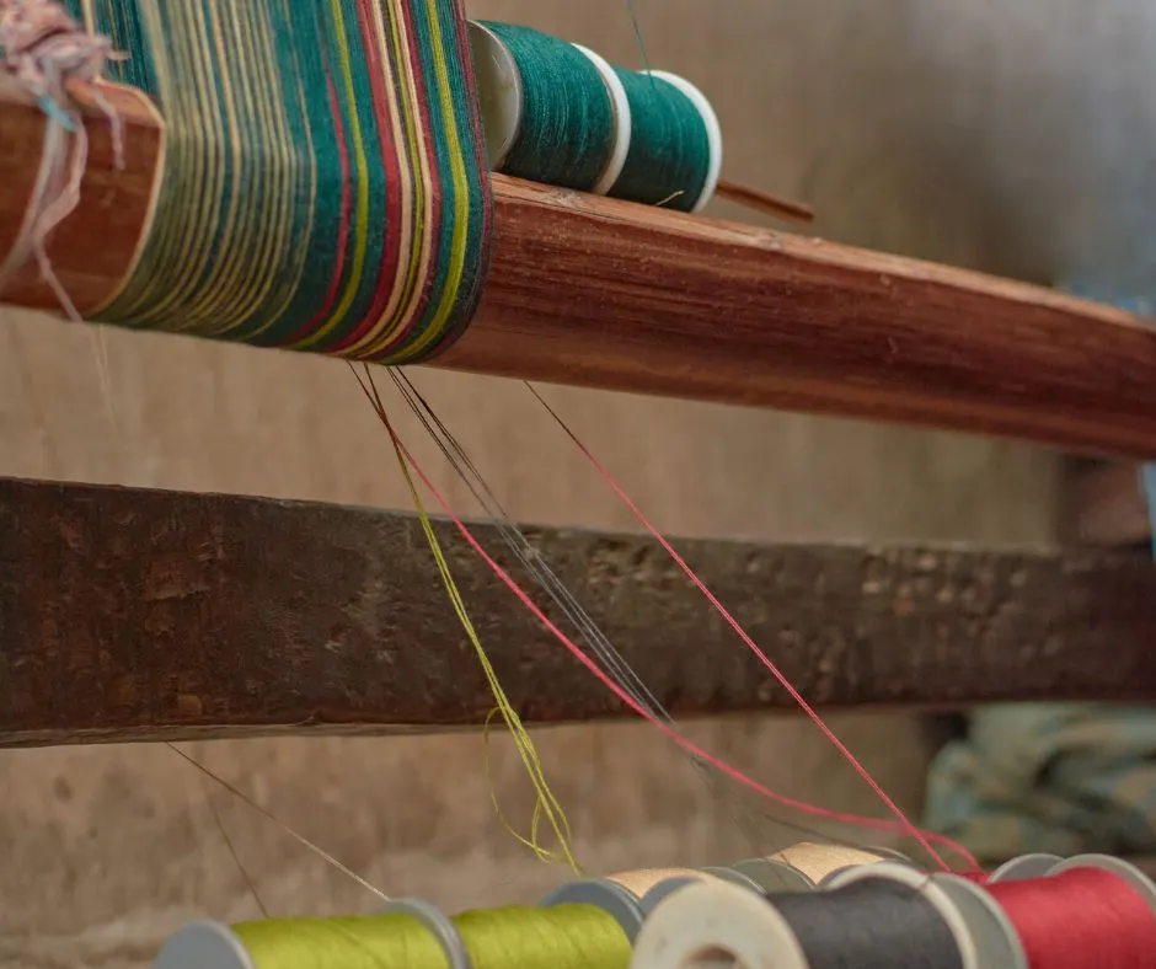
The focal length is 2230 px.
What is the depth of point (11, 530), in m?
0.637
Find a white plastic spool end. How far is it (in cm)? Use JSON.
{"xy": [617, 121], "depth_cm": 66.2}
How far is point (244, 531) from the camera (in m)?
0.686
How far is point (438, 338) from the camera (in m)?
0.605
